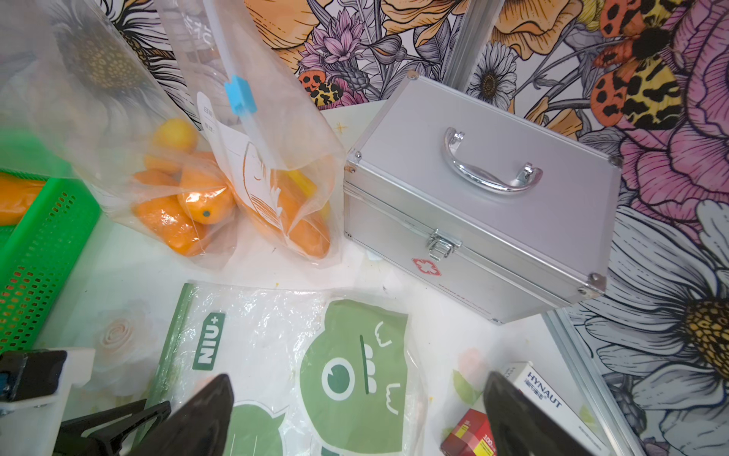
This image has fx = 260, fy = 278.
Judging from the image, how far is the surface at 398,256 from the surface at 174,347? 0.310 m
distance from the surface at 392,177 to the surface at 489,265? 0.133 m
Distance between the surface at 618,372 and the surface at 57,337 please 0.745 m
Report the depth value at the surface at 489,265. 0.264 m
Estimate the camera's range to the surface at 392,177. 0.248 m
Could you estimate how far the surface at 480,218 is from the camera? 0.232 m
From this vantage point, how far off is the surface at 57,337? 0.324 m
Could you estimate how far the surface at 618,372 is from the camera? 0.351 m
